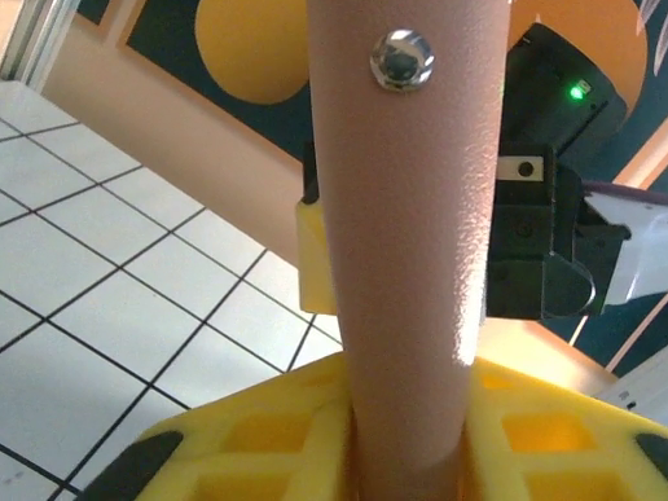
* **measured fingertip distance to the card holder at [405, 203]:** 5 centimeters
